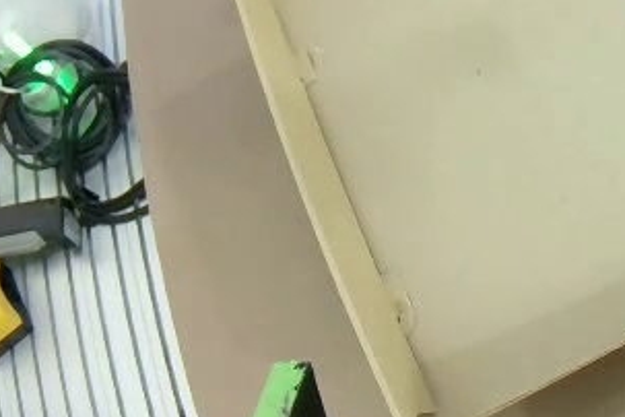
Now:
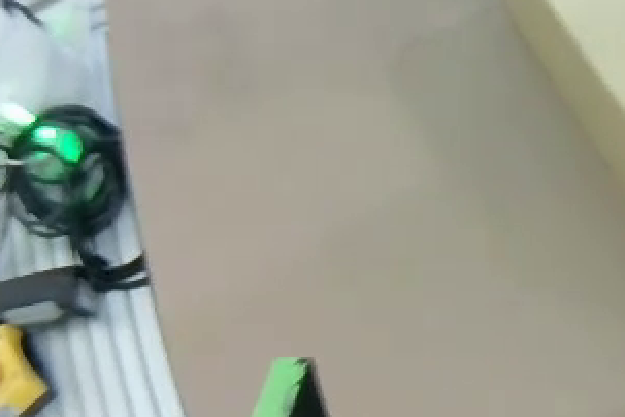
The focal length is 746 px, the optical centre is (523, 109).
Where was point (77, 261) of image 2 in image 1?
[64, 192]
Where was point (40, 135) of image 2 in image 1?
[37, 66]
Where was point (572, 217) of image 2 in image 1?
hidden
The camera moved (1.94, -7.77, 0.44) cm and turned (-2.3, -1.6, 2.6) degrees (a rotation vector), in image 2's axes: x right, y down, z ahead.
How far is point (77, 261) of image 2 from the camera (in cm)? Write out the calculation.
Match in image 1: (64, 192)
Lens distortion: too large to triangulate
Depth by eye ≈ 67.5 cm
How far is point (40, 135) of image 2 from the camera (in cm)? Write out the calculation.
Match in image 1: (37, 66)
Lens distortion: too large to triangulate
Depth by eye ≈ 68.9 cm
